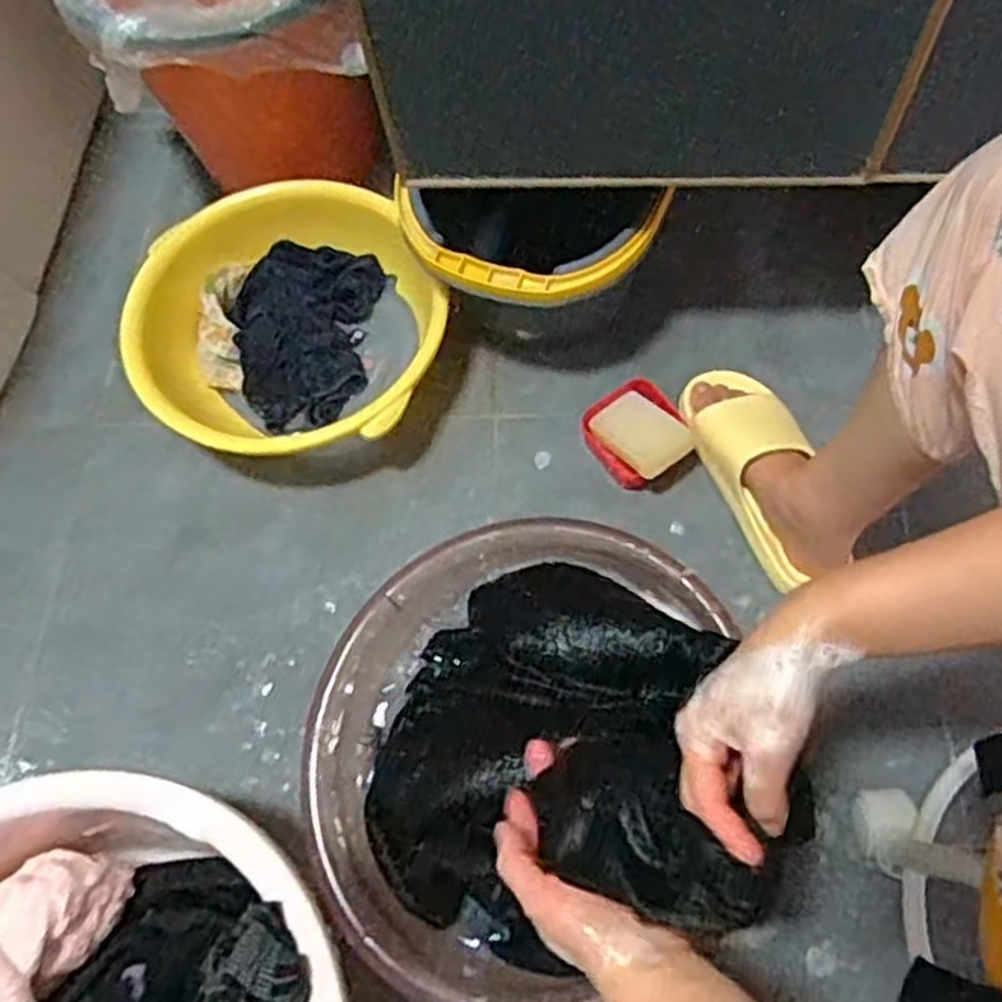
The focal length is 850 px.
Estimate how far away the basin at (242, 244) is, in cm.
85.7
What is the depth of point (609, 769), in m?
0.601
